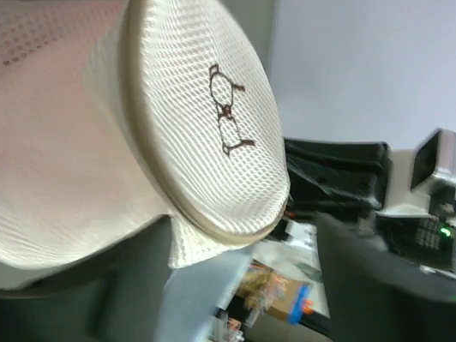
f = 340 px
How much lateral travel brings the tool tip in line with the thin dark bra-shaped logo at x=221, y=85?
Answer: 13 mm left
how far till the fingertips are even with the thin dark bra-shaped logo at x=221, y=85
(1) 22 mm
(2) 44 mm
(3) 11 mm
(4) 87 mm
Answer: 4
